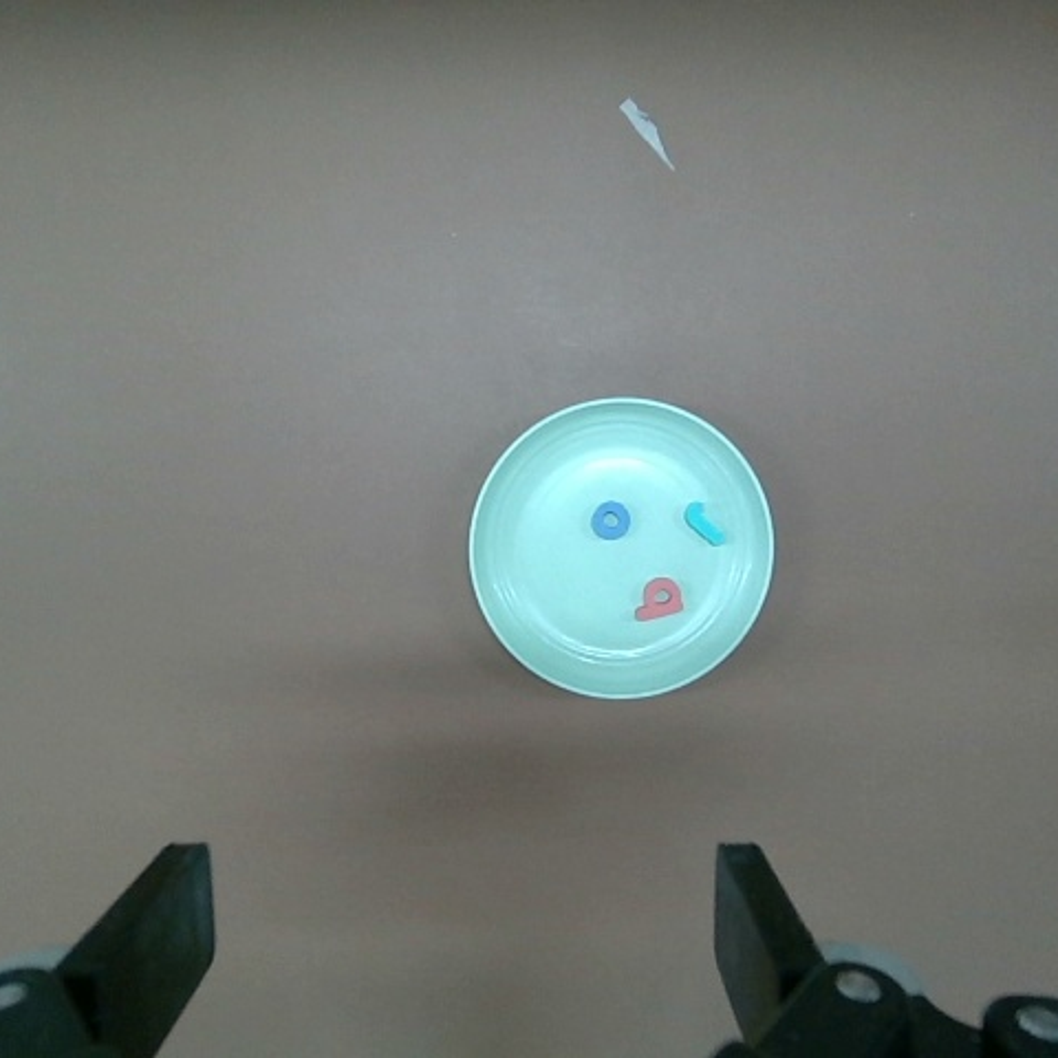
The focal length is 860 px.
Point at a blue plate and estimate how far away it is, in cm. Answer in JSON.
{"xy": [618, 527], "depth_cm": 57.2}
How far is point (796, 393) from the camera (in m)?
0.57
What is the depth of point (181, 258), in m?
0.57
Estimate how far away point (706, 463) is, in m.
0.56
